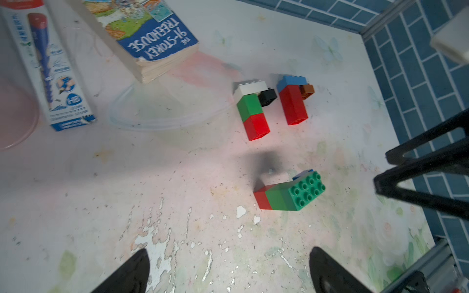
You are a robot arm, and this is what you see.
How far are the red square at <256, 126> and the long green brick at <250, 107> from each other? Answer: 3.7 cm.
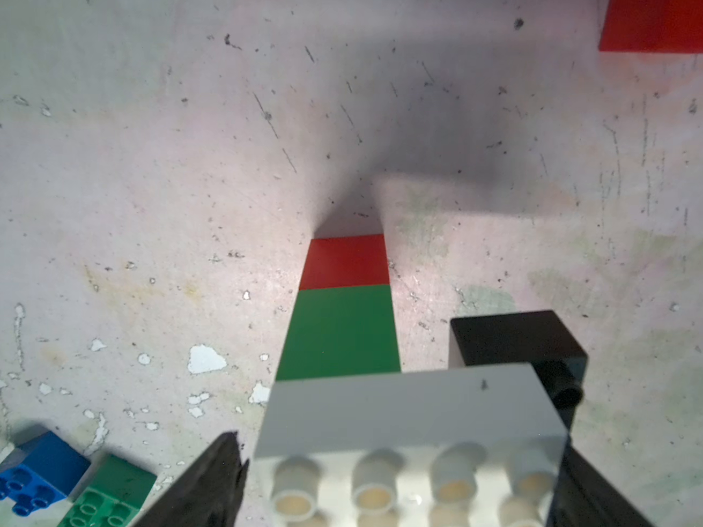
How far are the long green brick at <110, 502> and the blue brick at <38, 473> from each other? Answer: 4.1 cm.
